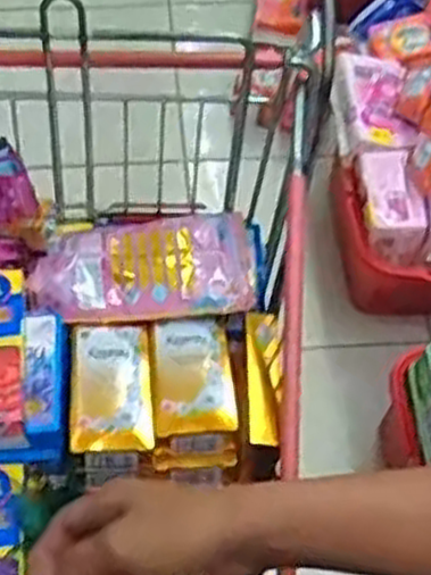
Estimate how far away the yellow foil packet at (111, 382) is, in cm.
71.2
